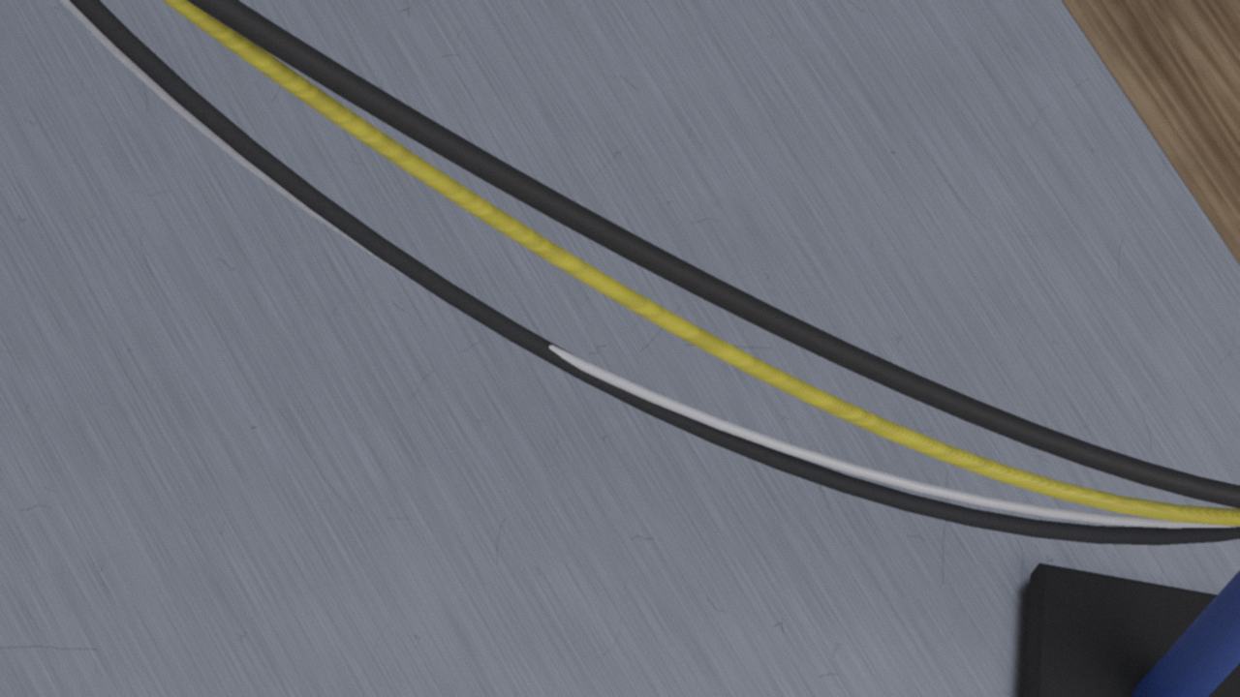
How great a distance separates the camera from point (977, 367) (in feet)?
4.76

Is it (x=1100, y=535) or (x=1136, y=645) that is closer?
(x=1100, y=535)

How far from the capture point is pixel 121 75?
1430mm

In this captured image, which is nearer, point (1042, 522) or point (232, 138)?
point (232, 138)

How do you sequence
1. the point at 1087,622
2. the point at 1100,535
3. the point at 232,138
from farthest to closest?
the point at 1087,622, the point at 1100,535, the point at 232,138

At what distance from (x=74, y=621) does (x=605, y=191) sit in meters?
0.27

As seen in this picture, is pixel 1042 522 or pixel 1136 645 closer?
pixel 1042 522

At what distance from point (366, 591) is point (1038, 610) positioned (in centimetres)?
24.4

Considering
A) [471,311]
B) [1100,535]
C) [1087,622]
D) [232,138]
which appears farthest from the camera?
[1087,622]

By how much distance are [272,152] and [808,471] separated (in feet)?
0.95

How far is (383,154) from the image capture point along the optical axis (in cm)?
108.9

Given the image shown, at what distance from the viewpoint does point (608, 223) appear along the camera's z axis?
3.671 ft

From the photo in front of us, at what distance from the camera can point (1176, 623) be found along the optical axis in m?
1.40

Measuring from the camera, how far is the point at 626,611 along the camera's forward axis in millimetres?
1375

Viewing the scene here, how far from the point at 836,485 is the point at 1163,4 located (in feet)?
4.77

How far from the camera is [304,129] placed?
1.44m

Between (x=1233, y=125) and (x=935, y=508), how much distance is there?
1.40 m

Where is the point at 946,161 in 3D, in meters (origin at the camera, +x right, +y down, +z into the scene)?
(0.127, -0.073, 1.489)

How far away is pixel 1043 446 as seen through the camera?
1.21 m

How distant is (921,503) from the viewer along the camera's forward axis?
1258mm

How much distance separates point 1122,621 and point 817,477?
0.20 m

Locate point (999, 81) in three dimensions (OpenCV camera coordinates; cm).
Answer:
(14.9, -10.5, 151.1)

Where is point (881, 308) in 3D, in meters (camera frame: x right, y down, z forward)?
(0.099, -0.015, 1.453)
